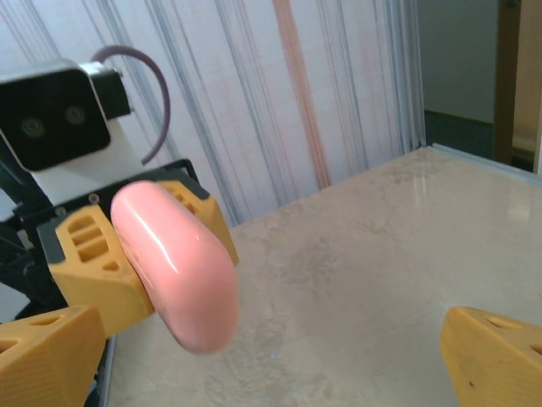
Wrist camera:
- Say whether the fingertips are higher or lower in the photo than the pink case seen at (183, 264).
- lower
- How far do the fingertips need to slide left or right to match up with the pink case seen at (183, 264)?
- left 2.3 cm
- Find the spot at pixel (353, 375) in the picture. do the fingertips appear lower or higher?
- higher
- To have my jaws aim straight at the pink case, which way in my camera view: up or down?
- up
